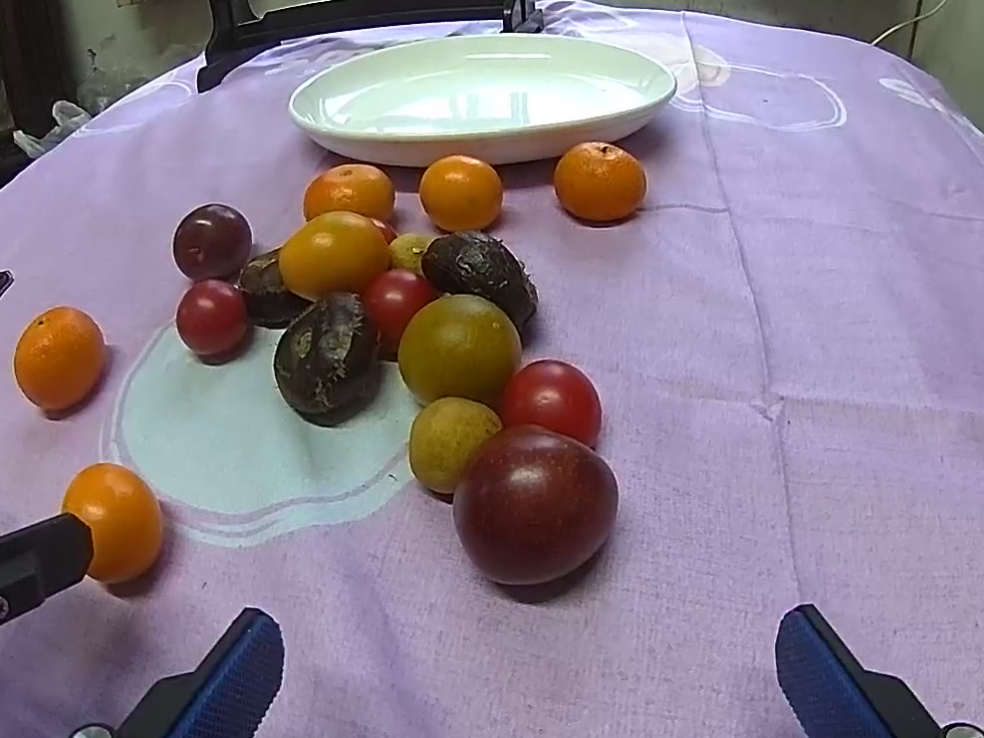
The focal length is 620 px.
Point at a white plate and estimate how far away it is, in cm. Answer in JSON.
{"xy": [502, 100], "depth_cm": 38.8}
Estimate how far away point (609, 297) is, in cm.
24.1
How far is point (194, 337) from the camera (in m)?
0.214
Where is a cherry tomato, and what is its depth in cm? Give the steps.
Pixel: (552, 396)
Endpoints: (505, 387), (601, 410)
Size in the image = √((601 − 505)² + (410 − 387)²) = 99 px
True size ≈ 2.8 cm
Distance = focal length × true size ÷ size in the image = 620 × 2.8 ÷ 99 = 17.5 cm
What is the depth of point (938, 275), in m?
0.249
